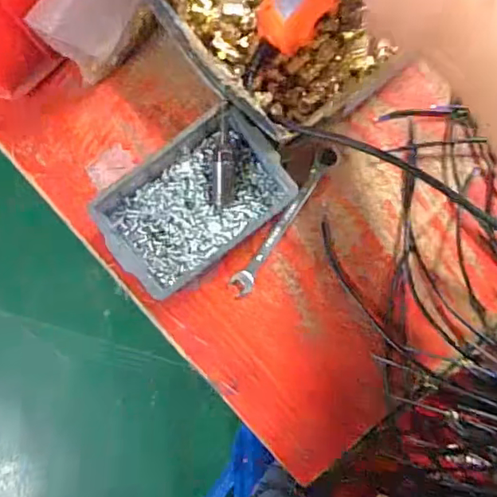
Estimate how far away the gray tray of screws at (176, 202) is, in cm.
44.3
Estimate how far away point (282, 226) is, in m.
0.465
